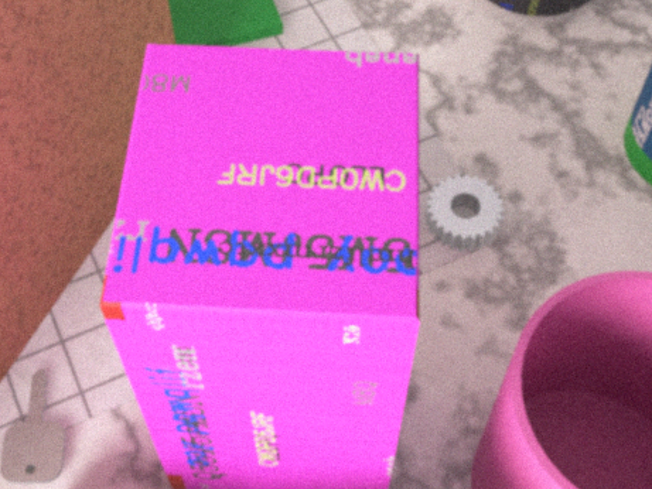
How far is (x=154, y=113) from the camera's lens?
0.25 m

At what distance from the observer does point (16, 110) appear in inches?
13.89

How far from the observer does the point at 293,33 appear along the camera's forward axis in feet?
1.71

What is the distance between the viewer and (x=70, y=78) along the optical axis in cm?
37.8

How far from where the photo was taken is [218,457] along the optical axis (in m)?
0.31

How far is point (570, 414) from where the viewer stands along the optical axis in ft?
1.37

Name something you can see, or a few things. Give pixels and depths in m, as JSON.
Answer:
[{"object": "key", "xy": [34, 443], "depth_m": 0.408}]

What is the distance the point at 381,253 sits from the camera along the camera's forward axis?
0.23 metres

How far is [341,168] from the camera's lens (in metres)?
0.24
